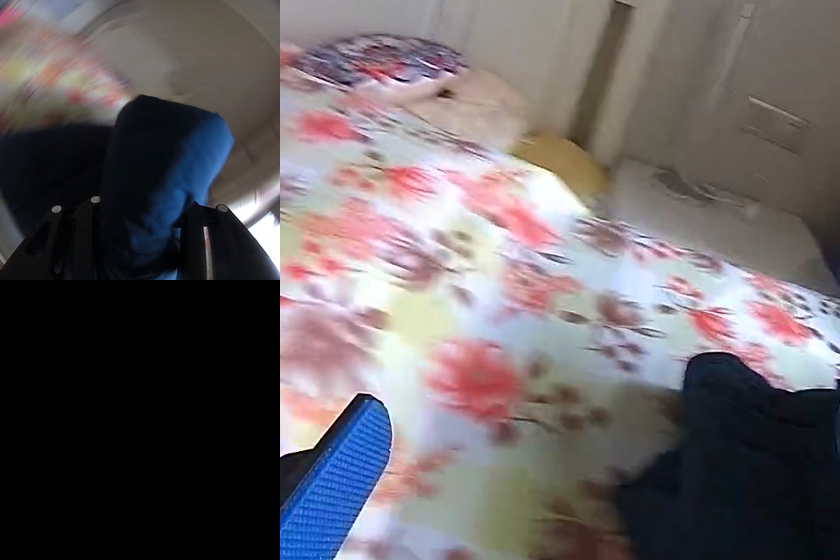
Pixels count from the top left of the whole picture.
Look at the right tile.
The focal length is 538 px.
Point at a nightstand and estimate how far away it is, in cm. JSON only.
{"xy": [715, 214], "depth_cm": 115.6}
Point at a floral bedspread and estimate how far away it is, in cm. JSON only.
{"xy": [352, 283], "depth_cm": 32.0}
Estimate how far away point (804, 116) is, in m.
1.22
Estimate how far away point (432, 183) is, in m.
0.46
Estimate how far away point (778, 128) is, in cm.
123.8
